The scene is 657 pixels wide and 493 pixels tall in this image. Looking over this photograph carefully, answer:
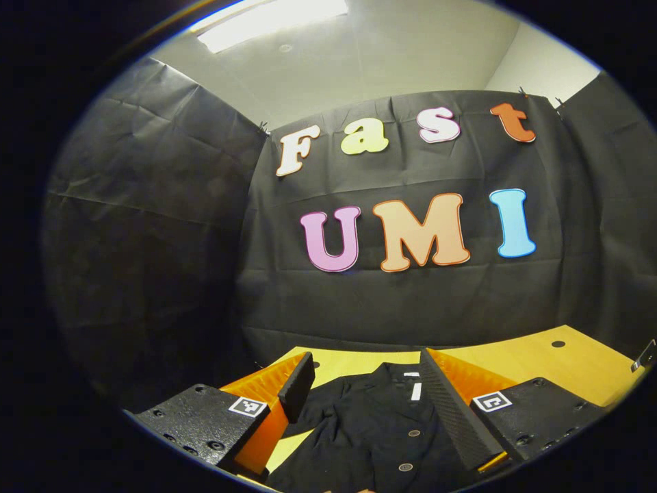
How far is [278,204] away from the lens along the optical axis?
1.098 m

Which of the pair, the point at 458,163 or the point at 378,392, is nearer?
the point at 378,392

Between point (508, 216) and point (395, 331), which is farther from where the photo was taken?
point (395, 331)

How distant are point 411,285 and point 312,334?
1.657 ft

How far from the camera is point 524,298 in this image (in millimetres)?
520

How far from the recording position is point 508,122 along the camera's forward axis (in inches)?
20.79

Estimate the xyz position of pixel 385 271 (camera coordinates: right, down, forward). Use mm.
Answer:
(211, 106, 784)

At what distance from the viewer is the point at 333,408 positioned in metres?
0.345

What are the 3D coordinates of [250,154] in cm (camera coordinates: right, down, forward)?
(-47.3, -59.6, 110.2)

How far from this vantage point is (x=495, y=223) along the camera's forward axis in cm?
60.3

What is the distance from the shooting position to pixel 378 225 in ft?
2.657

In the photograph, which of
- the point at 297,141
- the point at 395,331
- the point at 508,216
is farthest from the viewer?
the point at 297,141

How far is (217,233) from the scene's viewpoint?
3.057 ft

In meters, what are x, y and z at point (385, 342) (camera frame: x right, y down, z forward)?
(0.217, 0.437, 0.774)

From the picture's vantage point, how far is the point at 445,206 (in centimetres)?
68.5

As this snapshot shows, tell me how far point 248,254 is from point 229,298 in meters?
0.277

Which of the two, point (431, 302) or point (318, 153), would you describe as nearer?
point (431, 302)

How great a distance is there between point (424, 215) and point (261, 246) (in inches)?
31.24

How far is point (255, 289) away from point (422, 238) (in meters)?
0.823

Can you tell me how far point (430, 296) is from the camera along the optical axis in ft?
2.322

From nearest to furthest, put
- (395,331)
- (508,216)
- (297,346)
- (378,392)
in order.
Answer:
1. (378,392)
2. (508,216)
3. (395,331)
4. (297,346)

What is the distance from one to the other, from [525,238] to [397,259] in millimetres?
502

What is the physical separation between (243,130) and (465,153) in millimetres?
1112
